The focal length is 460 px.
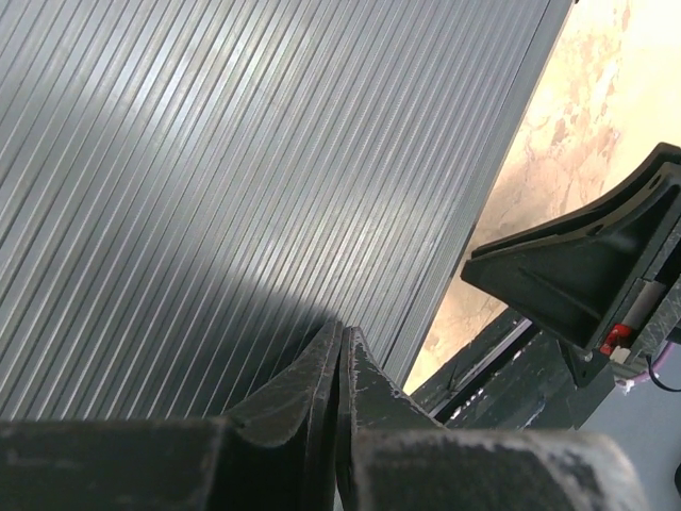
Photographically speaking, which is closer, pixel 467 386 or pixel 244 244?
pixel 244 244

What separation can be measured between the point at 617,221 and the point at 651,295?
0.041 metres

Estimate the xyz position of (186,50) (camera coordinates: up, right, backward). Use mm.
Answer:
(51, -38, -116)

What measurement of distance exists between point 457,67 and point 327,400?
0.407 feet

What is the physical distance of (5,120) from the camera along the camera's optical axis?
0.333 feet

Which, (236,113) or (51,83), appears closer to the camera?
(51,83)

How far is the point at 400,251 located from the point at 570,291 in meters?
0.127

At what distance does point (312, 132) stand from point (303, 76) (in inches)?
0.62

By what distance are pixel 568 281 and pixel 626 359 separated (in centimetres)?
4.7

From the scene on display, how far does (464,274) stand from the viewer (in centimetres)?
26.8

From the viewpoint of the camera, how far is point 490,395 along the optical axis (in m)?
0.347

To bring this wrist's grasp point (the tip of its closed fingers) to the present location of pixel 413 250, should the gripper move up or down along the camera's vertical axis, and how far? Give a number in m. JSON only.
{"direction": "up", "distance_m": 0.027}

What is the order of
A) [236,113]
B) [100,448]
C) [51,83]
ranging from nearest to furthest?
[100,448], [51,83], [236,113]

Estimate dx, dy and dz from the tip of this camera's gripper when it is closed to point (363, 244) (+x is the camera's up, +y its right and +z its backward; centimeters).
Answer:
(2.9, 0.7, -0.4)

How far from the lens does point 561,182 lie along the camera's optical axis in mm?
348

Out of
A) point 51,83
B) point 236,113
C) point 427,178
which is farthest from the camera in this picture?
point 427,178

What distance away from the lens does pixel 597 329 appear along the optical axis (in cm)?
22.7

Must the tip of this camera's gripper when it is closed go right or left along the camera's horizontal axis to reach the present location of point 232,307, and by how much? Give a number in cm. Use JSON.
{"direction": "left", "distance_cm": 3.2}

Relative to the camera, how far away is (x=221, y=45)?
120mm

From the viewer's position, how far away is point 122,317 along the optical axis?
0.394ft

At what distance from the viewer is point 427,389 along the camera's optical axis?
31.7cm

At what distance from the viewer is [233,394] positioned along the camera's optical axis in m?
0.139

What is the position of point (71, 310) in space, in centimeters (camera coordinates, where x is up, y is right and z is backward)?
(-1.3, -6.5, -11.4)

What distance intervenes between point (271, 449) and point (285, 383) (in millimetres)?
54

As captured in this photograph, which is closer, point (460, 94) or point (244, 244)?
point (244, 244)

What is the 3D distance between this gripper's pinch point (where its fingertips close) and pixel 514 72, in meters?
0.118

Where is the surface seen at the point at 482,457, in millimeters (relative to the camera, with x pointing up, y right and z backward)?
(-14, 10, -31)
